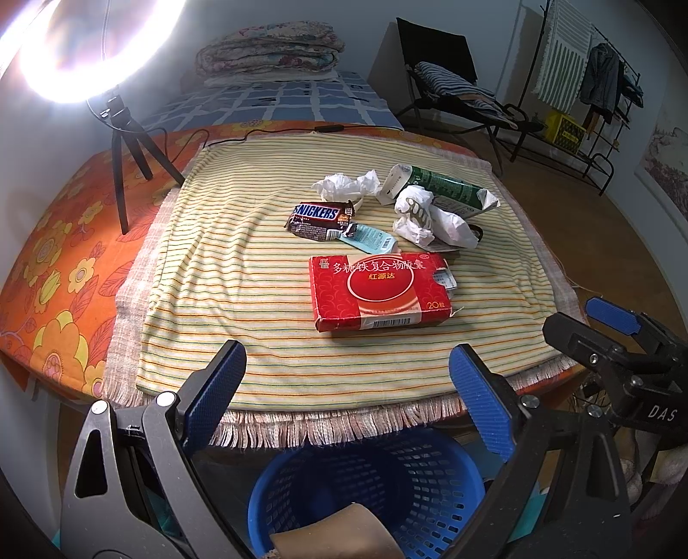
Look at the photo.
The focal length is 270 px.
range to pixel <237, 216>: 0.317 m
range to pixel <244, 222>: 0.307 m
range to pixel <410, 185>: 0.290 m
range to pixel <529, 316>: 0.284 m
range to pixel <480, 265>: 0.321 m
